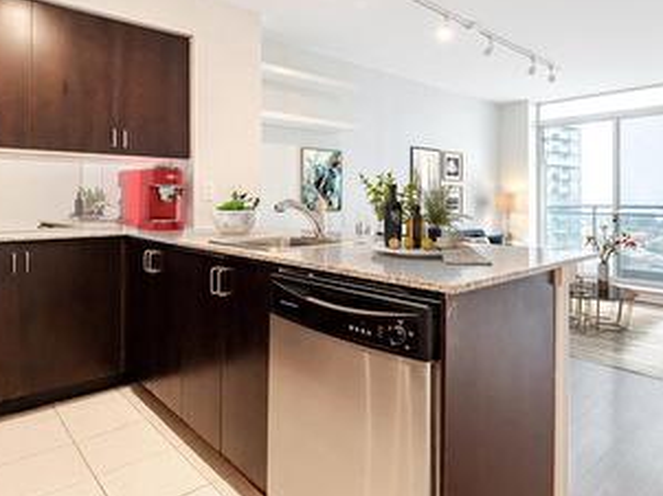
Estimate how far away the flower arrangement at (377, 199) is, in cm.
190.5
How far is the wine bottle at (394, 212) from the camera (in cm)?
182.2
